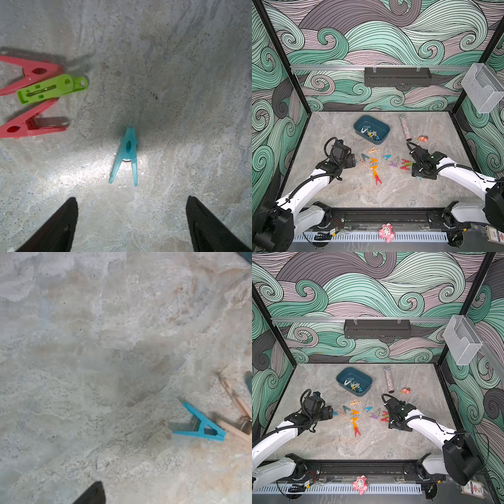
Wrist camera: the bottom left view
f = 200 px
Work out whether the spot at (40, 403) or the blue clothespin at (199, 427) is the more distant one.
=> The spot at (40, 403).
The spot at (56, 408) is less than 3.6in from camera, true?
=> No.
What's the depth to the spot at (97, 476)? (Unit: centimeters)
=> About 18.6cm.
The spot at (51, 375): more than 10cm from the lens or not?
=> Yes.
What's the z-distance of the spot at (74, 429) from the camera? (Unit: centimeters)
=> About 19.7cm.
